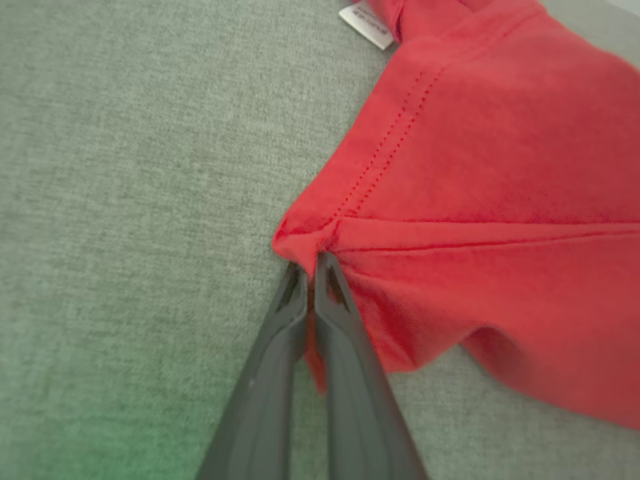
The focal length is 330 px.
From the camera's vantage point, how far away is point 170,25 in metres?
0.120

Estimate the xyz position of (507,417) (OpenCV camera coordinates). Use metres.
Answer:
(0.064, 0.061, 0.110)

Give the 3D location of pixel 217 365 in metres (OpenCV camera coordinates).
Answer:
(-0.029, 0.036, 0.091)

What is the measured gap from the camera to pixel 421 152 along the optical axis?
0.417 feet

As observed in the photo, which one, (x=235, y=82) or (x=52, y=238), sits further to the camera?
(x=235, y=82)

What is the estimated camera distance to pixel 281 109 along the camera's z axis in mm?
119

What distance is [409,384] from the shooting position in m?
0.104

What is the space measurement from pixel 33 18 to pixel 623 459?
27.0 centimetres

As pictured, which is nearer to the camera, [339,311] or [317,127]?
[339,311]

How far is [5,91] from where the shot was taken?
0.097m

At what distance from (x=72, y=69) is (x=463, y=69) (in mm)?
143

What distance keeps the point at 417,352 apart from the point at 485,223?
0.179ft

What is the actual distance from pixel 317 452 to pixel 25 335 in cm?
8.7

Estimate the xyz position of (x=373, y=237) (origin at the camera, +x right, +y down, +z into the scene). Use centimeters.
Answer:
(1.8, -0.1, 11.2)

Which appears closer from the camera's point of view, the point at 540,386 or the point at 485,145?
the point at 540,386

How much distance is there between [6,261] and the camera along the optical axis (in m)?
0.084

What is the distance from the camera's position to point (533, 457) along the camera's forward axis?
109 millimetres

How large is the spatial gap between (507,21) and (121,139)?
0.556ft

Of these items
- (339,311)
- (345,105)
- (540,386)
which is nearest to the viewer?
(339,311)

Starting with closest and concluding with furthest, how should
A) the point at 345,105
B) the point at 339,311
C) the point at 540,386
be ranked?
1. the point at 339,311
2. the point at 540,386
3. the point at 345,105

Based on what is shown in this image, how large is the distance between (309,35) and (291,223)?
3.26 inches

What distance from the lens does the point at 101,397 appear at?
3.22 inches

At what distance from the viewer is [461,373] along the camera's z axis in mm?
110
